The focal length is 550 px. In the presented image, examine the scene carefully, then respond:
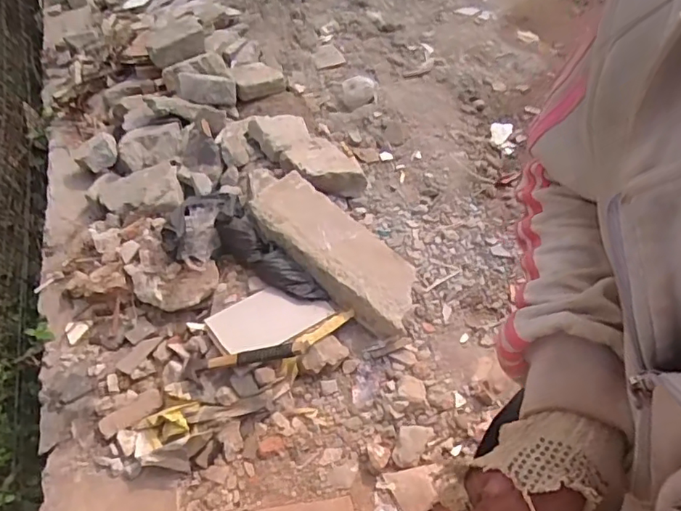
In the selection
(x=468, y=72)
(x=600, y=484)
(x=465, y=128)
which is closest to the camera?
(x=600, y=484)

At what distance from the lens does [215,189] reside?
204.0 centimetres

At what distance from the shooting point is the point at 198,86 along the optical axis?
228.5 centimetres

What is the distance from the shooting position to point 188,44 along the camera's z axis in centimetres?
259.3

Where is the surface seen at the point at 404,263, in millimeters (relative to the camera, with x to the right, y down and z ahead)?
(210, 27, 1788)

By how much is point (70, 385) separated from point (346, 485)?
0.864 m

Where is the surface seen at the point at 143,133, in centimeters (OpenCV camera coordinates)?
(-77.8, -48.3, 216.1)

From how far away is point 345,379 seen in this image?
158.4 cm

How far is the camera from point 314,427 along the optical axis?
4.932 feet

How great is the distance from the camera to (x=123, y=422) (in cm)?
149.5

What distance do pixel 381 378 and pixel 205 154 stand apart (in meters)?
1.103

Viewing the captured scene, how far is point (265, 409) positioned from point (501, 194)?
3.873 feet

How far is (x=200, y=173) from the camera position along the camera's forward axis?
205.7cm

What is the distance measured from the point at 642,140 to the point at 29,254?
107.25 inches

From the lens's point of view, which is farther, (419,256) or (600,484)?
(419,256)

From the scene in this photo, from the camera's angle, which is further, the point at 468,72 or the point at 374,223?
the point at 468,72

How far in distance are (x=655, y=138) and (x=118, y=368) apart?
5.422 ft

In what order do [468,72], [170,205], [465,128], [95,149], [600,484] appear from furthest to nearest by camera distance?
[468,72] > [465,128] > [95,149] > [170,205] > [600,484]

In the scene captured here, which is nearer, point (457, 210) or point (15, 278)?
point (457, 210)

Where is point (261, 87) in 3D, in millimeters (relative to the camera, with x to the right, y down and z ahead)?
(-355, -758, 2468)

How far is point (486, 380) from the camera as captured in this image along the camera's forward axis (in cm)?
152.8

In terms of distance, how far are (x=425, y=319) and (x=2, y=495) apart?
1.401 metres

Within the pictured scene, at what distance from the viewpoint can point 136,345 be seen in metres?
1.660
